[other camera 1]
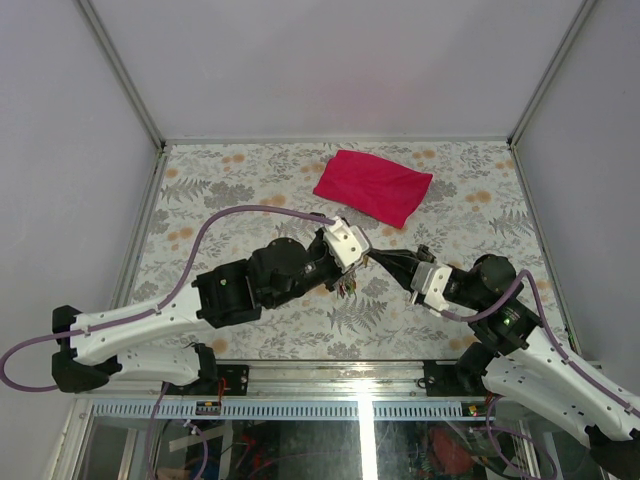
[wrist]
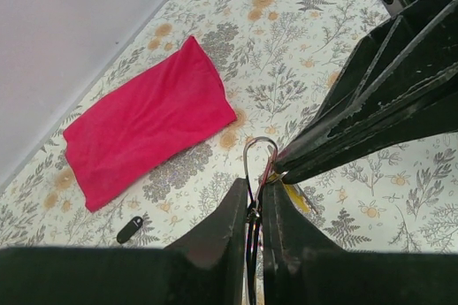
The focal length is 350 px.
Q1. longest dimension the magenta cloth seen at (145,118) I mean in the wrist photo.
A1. Probably 29.6 cm.

